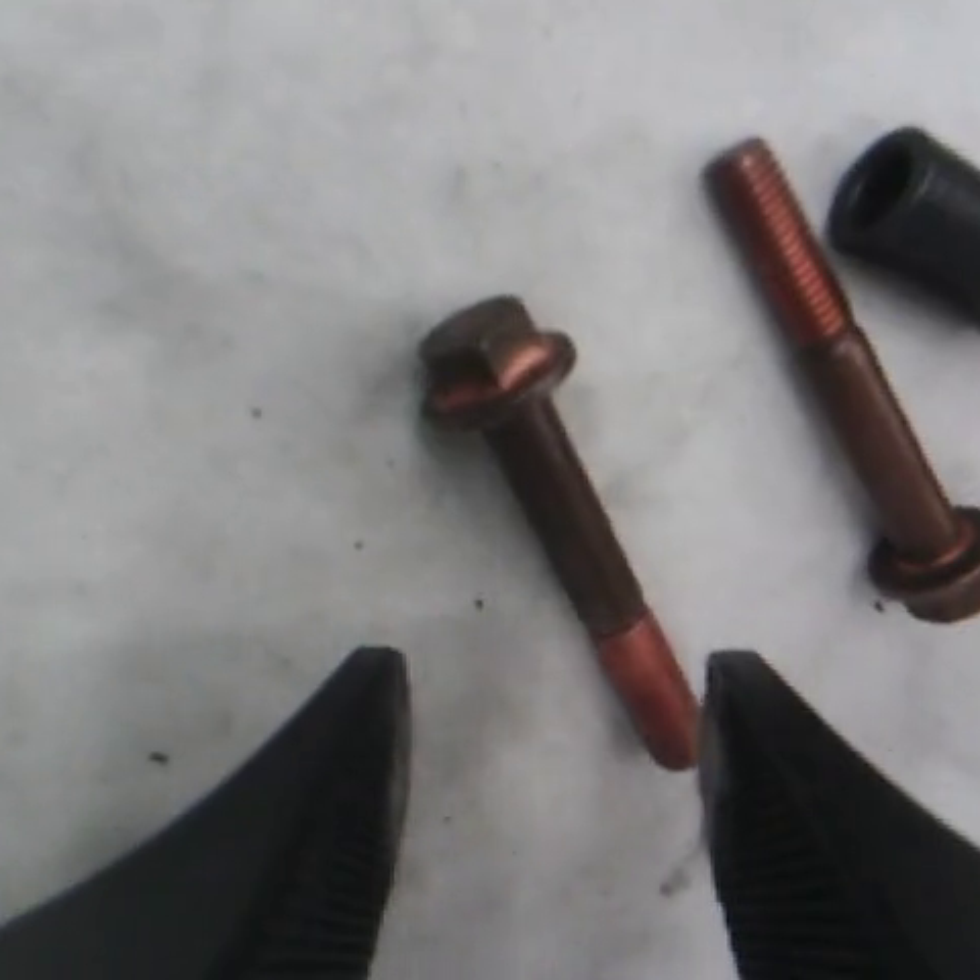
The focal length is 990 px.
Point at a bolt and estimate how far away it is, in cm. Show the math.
Location: (936, 560)
Edges: (706, 179), (975, 613)
Apparent size = √((975 - 706)² + (613 - 179)²) = 511 px
True size ≈ 7.4 cm
Depth = focal length · true size / apparent size = 990 · 7.4 / 511 = 14.3 cm
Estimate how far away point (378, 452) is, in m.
0.129
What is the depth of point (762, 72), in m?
0.132
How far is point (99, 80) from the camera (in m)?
0.109
